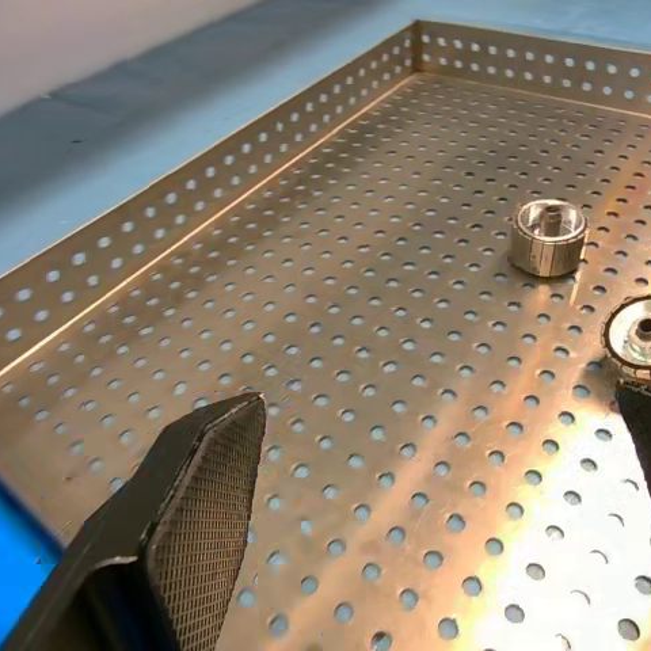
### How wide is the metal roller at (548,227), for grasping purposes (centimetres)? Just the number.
3.5

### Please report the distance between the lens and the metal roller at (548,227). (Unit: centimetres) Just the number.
26.6

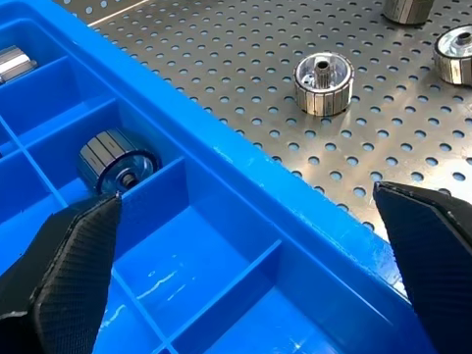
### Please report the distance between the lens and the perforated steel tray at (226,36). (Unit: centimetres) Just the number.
31.7

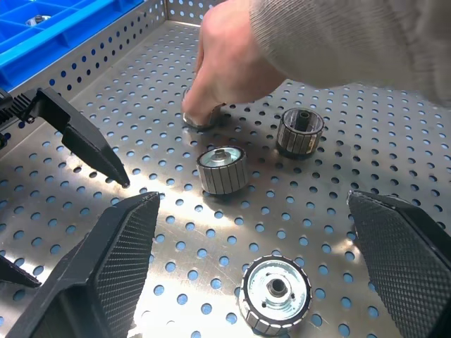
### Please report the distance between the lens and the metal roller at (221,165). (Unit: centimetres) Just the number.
19.6

